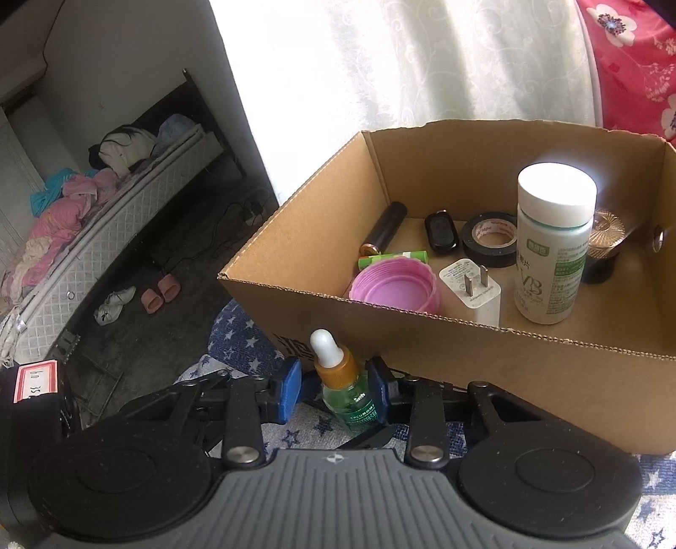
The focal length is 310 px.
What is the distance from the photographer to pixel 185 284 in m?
1.453

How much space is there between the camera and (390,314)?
125 mm

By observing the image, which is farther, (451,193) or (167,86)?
(167,86)

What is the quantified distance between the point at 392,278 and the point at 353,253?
5.2cm

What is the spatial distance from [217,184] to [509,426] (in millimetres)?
2448

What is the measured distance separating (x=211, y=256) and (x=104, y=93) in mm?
2313

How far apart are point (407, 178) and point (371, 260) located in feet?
0.329

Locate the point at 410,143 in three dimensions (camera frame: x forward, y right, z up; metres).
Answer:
(0.282, 0.073, 0.143)

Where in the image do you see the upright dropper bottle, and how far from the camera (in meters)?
(348, 395), 0.142 meters

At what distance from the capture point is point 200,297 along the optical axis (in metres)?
1.323

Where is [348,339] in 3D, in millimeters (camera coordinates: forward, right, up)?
(157, 6, -25)

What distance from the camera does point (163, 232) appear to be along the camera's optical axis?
1831 mm

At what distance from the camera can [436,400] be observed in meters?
0.080

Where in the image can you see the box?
(464,362)

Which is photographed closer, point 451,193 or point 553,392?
point 553,392

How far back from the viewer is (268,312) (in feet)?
0.627

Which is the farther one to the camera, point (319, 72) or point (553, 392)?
point (319, 72)

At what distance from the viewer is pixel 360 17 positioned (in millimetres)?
409

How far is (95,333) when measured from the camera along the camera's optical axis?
152.0 cm
